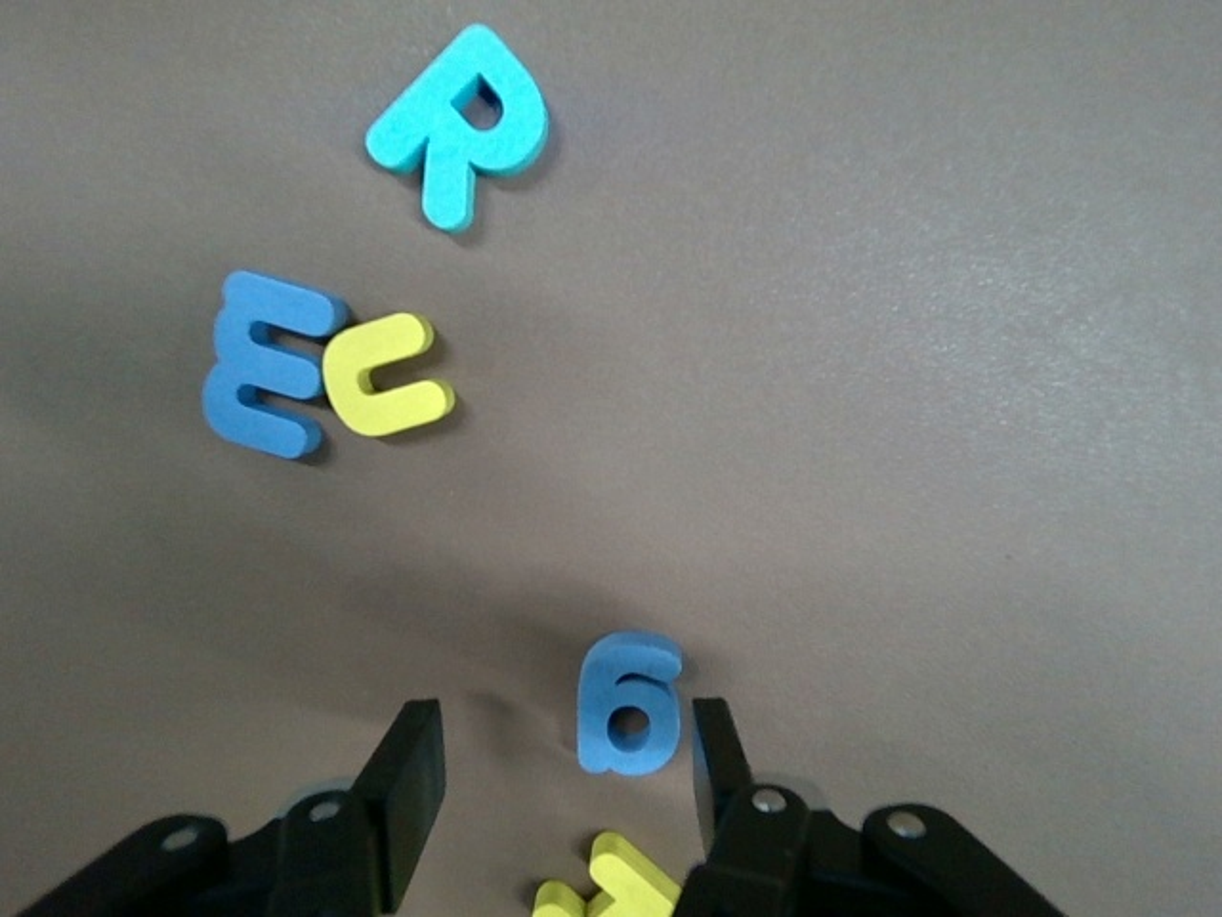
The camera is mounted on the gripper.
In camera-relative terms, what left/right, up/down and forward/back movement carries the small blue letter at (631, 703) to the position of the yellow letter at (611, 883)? 4 millimeters left / 47 millimeters down / 10 millimeters forward.
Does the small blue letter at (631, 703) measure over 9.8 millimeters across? Yes.
